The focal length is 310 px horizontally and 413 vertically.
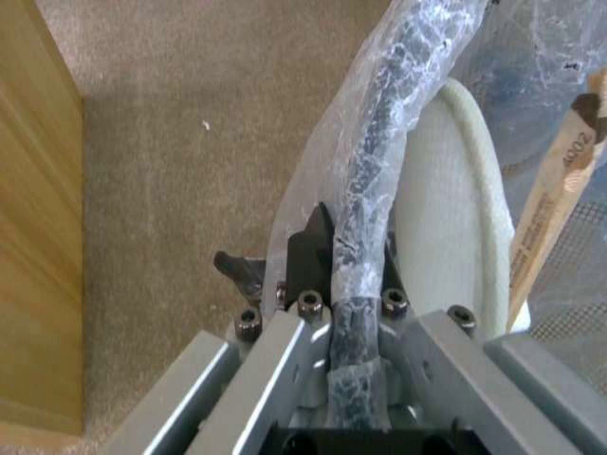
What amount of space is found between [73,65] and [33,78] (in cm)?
19.9

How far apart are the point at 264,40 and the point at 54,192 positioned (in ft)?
1.259

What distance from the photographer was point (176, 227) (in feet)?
1.305

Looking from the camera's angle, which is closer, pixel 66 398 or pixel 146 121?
pixel 66 398

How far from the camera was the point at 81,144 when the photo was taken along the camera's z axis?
0.442 metres

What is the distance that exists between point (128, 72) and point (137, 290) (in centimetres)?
30.7

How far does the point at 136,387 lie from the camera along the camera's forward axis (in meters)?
0.320

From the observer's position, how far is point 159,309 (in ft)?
1.159

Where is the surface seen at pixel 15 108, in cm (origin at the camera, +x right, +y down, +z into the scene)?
(-28.0, -8.8, 29.7)

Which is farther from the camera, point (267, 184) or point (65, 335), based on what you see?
point (267, 184)

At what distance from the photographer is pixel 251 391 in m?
0.070

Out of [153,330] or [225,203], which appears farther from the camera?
[225,203]

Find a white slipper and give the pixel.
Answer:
(442, 208)

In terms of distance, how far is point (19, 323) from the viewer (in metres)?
0.243

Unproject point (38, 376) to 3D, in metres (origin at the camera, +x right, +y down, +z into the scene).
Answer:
(-0.221, 0.093, 0.255)

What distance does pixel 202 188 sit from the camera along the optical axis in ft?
1.395

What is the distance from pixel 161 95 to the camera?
49.2 centimetres

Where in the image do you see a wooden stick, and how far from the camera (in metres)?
[556,190], 0.107 metres

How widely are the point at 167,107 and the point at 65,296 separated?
0.259m
